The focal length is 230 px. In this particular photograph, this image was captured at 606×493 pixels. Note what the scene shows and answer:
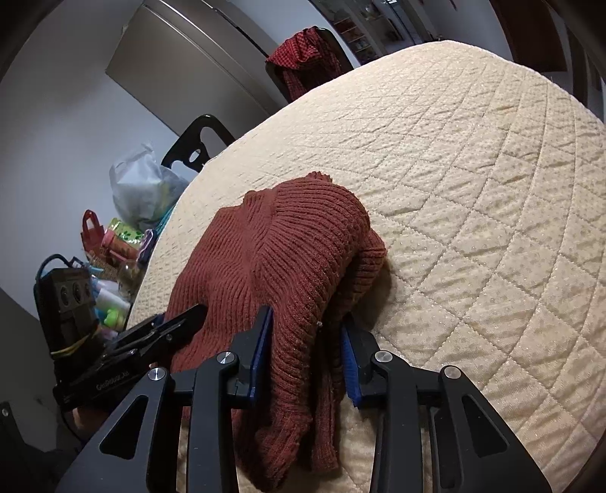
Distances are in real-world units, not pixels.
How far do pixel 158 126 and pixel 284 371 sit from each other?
1.541 m

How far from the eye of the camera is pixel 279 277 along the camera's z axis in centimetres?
11.0

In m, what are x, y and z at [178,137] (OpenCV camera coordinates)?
(-0.766, -0.733, 1.173)

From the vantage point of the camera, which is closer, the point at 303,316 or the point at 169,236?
the point at 303,316

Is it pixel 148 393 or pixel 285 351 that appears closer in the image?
pixel 148 393

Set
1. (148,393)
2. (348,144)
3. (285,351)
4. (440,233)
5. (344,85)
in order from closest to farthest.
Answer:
(148,393), (285,351), (440,233), (348,144), (344,85)

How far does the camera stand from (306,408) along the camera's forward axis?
85 mm

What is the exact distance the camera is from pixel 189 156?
2.925 ft

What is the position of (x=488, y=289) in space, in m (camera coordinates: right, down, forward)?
(0.090, 0.017, 0.085)

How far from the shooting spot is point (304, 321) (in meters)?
0.092

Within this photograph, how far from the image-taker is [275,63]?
0.796 meters

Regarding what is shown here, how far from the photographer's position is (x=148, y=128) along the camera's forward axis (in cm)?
100.9

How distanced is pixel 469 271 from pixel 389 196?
82 mm

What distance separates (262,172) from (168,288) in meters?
0.252

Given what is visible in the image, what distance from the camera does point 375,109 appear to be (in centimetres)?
24.2

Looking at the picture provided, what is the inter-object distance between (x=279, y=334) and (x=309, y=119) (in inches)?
15.19

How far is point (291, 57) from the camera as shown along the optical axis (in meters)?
0.728

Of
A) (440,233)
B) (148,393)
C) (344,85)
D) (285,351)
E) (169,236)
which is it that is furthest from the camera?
(169,236)

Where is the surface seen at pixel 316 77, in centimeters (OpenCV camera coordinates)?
(6.8, -77.0, 80.0)

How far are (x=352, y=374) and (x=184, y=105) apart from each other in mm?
1452

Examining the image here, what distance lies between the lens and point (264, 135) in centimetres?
48.8

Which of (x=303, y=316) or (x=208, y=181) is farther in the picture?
(x=208, y=181)

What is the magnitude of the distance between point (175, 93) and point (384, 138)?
1328mm
